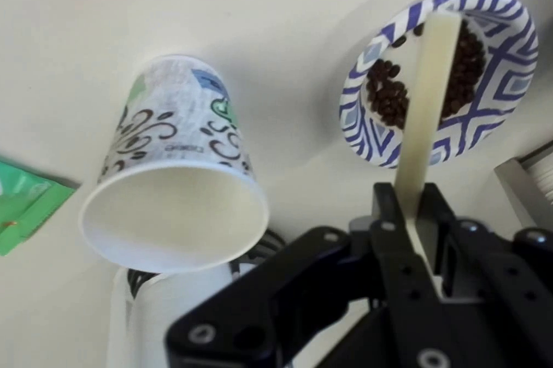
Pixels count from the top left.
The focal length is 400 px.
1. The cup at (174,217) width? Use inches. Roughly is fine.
Around 3 inches.
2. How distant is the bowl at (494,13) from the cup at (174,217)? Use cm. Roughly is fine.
Around 23 centimeters.
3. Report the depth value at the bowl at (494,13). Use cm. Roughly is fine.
Around 25 centimeters.
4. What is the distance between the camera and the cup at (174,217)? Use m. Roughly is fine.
Around 0.24 meters.
